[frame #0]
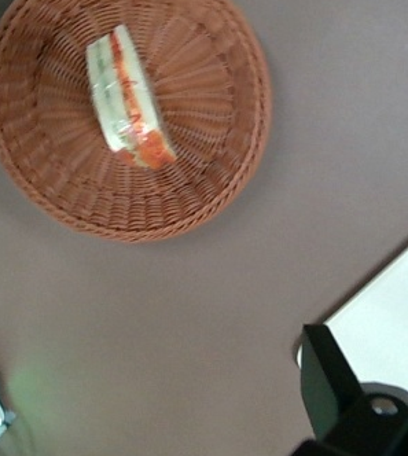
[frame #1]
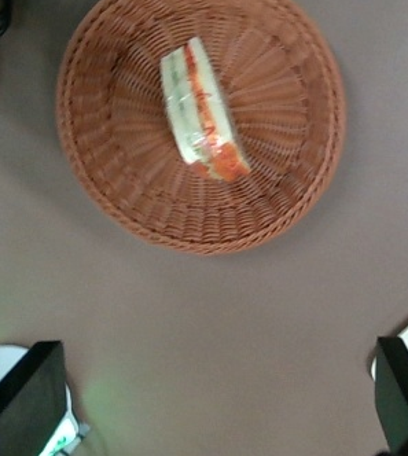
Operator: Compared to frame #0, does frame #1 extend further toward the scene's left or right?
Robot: Left.
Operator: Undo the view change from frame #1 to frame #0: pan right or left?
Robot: Left.
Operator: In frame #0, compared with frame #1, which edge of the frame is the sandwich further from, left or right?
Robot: Right.
